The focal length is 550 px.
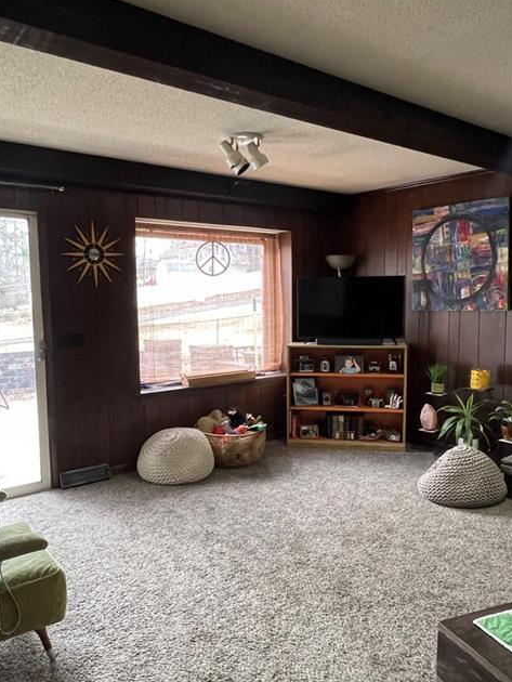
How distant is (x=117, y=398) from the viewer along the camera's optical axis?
4.35m

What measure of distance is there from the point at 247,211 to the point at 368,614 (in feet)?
11.8

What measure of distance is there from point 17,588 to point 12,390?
7.04ft

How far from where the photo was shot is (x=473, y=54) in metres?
2.25

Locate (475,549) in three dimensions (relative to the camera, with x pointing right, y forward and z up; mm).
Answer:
(1204, 2984, -1143)

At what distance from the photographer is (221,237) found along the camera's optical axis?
5038 mm

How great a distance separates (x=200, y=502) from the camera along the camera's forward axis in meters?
3.72

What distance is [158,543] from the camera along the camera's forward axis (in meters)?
3.10

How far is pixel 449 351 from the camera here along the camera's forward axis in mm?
4732

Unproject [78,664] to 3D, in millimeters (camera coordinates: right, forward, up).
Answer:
(-695, 2122, -1265)

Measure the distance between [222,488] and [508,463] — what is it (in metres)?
1.99

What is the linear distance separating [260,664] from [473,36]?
252 centimetres

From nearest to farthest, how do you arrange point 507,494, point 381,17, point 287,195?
point 381,17
point 507,494
point 287,195

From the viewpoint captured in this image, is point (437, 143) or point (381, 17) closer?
point (381, 17)

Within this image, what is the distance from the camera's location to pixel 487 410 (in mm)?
4467

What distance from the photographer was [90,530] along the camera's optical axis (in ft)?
10.8

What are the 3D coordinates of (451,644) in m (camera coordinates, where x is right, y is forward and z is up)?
(0.62, 1.73, -0.97)

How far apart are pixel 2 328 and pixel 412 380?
11.4 feet

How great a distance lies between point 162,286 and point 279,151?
5.26 feet

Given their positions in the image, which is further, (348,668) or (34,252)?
(34,252)

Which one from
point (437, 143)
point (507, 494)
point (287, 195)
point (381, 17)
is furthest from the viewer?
point (287, 195)

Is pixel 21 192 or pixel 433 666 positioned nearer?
pixel 433 666

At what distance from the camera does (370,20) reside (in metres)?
1.94
